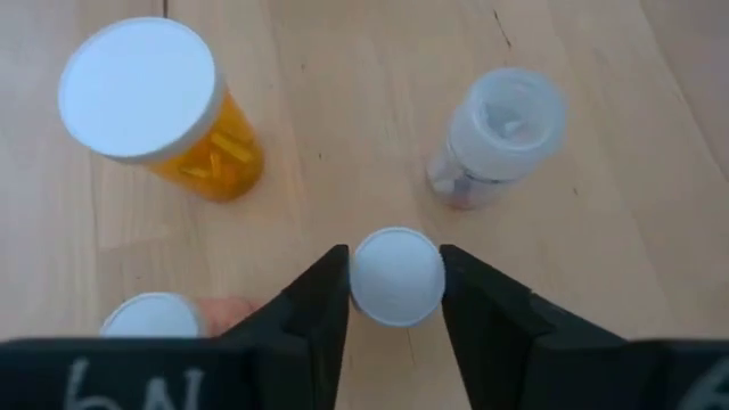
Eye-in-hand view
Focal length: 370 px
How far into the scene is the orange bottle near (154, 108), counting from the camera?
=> 10.3 centimetres.
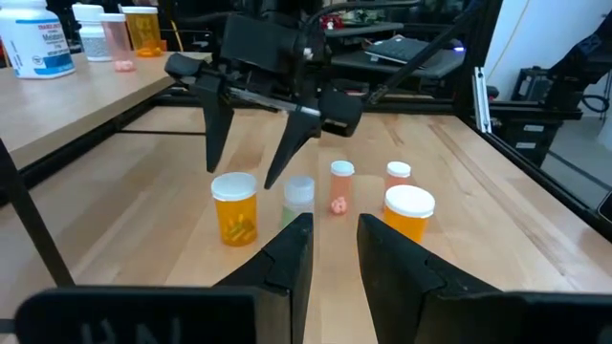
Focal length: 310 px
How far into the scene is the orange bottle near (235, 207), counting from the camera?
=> 29.0 centimetres.
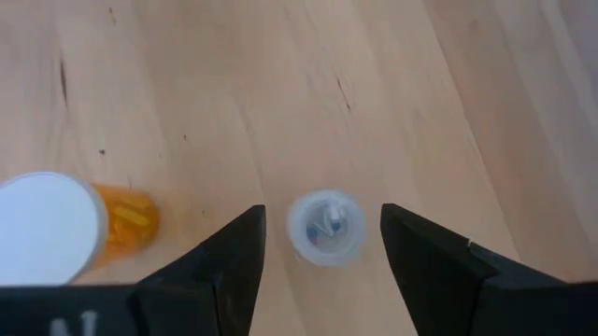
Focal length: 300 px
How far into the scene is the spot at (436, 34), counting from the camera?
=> 20.0 centimetres.
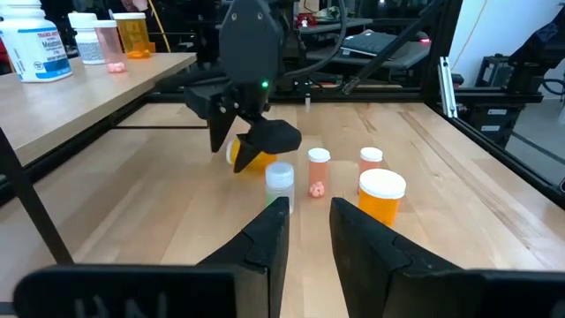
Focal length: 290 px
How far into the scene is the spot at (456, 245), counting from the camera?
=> 29.7 centimetres.
